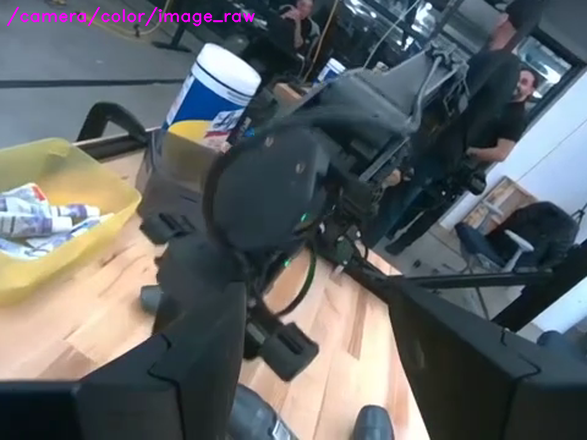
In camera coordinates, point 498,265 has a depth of 3.1 m.
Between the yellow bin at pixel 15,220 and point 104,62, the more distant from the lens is point 104,62.
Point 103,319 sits 0.4 m from the camera.
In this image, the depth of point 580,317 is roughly 3.6 m.
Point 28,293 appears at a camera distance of 0.4 m.
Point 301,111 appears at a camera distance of 0.3 m.
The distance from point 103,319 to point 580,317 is 4.3 m.
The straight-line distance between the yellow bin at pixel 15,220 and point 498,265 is 3.4 m.
